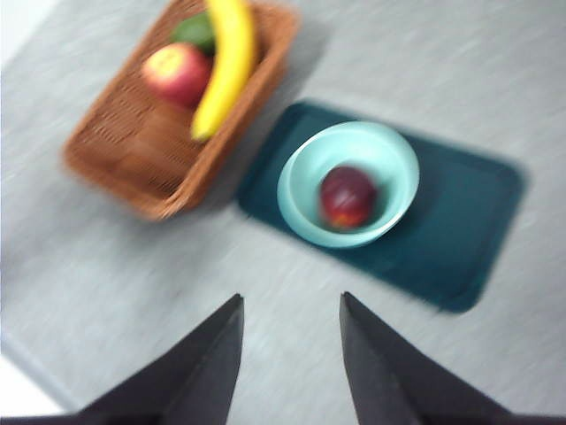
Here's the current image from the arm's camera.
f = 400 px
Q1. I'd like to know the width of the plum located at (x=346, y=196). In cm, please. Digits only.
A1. 5.2

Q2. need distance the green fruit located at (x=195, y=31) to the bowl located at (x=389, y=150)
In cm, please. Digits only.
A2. 29.2

